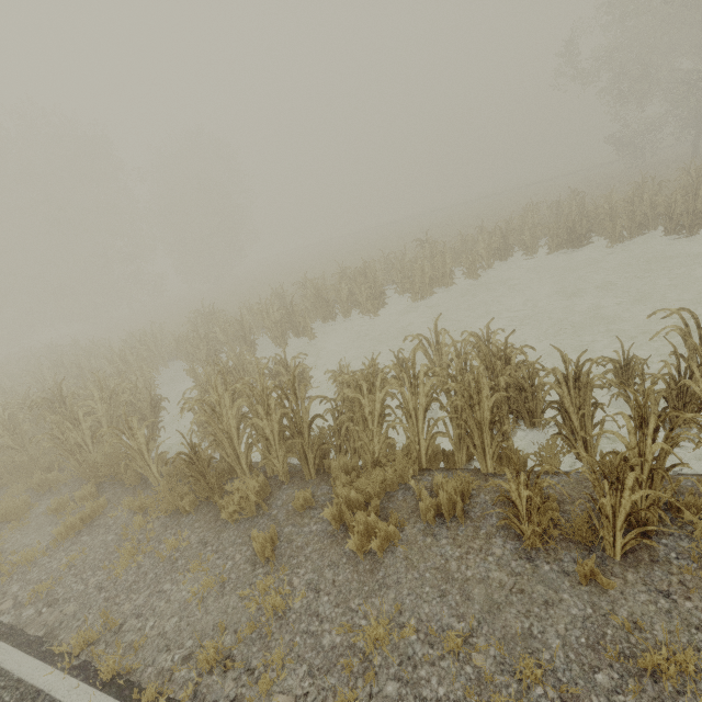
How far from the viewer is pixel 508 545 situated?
367 cm

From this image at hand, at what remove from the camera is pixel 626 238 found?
43.7 ft

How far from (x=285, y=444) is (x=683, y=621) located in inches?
180

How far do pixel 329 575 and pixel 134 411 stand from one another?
7.82 meters

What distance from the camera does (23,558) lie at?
5.62 meters

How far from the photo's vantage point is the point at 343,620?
346 cm

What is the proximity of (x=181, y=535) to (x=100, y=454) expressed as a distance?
337 cm

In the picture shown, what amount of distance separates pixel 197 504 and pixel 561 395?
19.1 ft

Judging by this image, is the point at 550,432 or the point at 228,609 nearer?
the point at 228,609

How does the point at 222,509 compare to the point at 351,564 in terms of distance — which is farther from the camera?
the point at 222,509

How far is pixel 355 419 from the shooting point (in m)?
5.66

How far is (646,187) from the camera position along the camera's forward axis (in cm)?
1538

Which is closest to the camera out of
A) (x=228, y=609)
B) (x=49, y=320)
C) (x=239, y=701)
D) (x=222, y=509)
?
(x=239, y=701)

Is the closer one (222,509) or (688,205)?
(222,509)

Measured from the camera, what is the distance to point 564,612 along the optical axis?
301 centimetres

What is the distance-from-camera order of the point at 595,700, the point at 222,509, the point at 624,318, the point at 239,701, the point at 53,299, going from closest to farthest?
the point at 595,700 → the point at 239,701 → the point at 222,509 → the point at 624,318 → the point at 53,299

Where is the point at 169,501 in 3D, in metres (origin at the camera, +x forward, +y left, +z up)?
(5.67, 2.93, -2.44)

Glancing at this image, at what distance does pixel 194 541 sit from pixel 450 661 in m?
3.71

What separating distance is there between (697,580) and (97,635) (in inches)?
237

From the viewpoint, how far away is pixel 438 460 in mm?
5207

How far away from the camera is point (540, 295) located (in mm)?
12078
